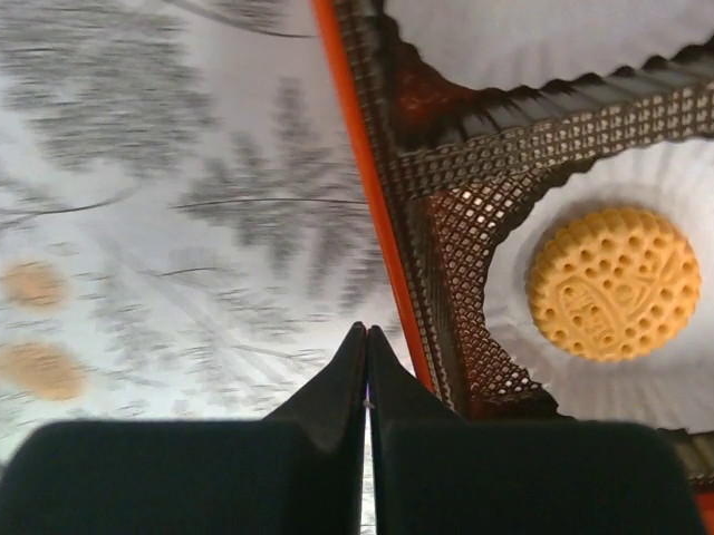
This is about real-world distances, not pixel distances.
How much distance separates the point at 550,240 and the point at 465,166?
0.110ft

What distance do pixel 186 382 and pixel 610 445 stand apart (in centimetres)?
17.4

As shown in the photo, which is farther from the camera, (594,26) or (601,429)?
(594,26)

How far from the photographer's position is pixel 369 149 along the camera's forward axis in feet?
0.424

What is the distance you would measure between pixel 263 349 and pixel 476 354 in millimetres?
74

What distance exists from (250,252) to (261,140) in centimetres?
3.6

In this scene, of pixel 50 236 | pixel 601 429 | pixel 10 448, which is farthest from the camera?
pixel 10 448

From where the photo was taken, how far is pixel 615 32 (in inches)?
4.63

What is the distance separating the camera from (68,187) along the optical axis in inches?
5.94

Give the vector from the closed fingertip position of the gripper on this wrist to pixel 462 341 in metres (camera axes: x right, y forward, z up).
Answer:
(0.031, 0.008, -0.004)

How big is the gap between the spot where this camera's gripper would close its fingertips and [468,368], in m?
0.038

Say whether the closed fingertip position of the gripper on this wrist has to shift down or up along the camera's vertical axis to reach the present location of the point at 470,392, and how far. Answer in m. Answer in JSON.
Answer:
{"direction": "down", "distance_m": 0.023}

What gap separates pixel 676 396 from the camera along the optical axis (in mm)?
154

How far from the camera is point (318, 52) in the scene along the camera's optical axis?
126 millimetres

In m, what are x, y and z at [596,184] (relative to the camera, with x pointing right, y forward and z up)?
(0.066, 0.130, 0.023)

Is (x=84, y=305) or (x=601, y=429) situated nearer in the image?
(x=601, y=429)

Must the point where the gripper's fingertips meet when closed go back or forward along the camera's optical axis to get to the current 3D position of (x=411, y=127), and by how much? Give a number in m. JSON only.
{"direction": "back", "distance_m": 0.018}

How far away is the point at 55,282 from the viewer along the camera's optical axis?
0.548 ft

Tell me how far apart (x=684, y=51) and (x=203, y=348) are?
0.172m

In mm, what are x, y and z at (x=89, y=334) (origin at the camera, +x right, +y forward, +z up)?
(-96, 176, -24)

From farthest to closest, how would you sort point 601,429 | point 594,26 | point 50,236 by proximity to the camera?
1. point 50,236
2. point 594,26
3. point 601,429

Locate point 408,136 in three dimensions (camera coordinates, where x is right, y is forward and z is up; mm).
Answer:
(14, 132, 36)

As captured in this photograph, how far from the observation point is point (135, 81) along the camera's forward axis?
0.441 ft

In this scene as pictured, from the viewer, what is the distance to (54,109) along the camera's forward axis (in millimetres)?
140

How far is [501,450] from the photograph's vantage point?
1.24 inches

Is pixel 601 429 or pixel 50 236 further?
pixel 50 236
